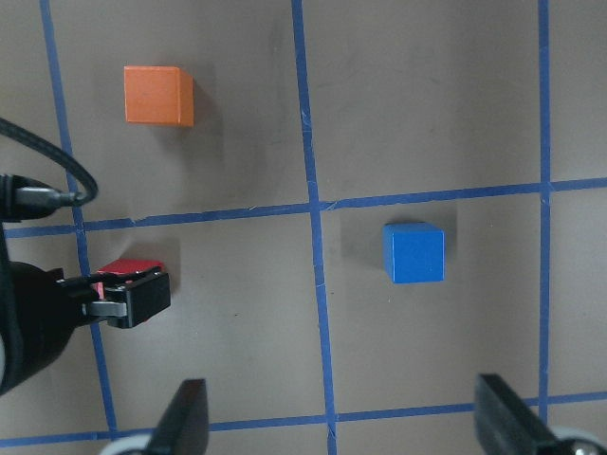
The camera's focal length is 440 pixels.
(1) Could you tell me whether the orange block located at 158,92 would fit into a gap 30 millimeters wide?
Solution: No.
